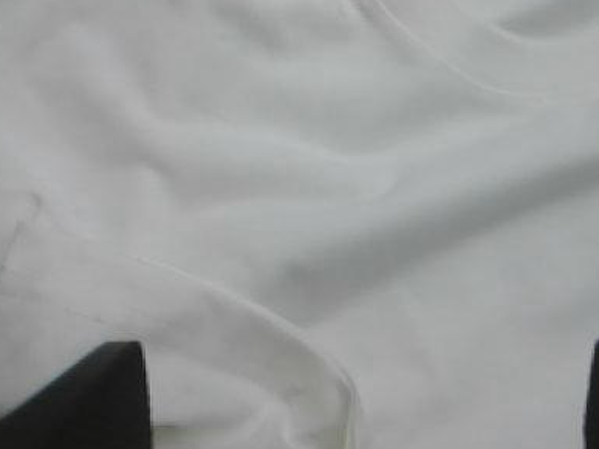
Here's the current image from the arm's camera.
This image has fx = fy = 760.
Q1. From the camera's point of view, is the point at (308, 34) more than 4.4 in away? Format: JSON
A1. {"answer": true}

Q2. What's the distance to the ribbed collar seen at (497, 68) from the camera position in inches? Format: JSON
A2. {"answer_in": 10}

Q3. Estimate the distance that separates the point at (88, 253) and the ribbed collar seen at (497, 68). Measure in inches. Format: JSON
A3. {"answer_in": 6}

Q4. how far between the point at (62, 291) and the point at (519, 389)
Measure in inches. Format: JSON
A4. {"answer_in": 6}

